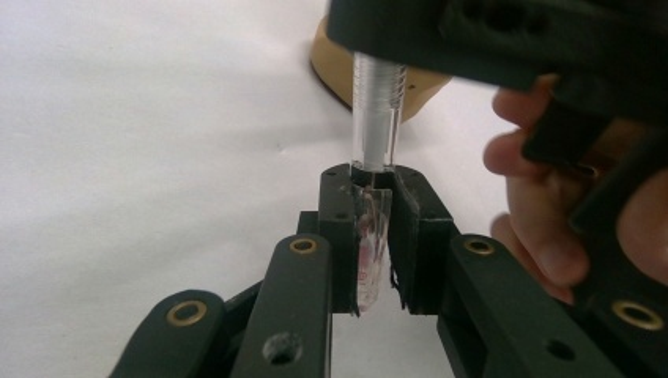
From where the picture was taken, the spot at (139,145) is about 0.129 m away.
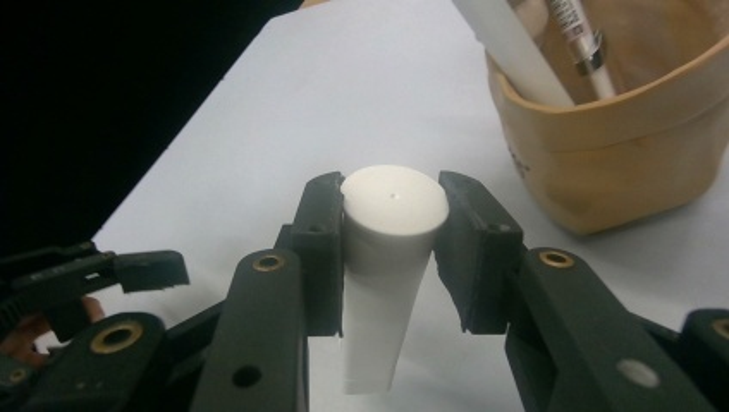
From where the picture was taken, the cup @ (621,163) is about 0.116 m away.
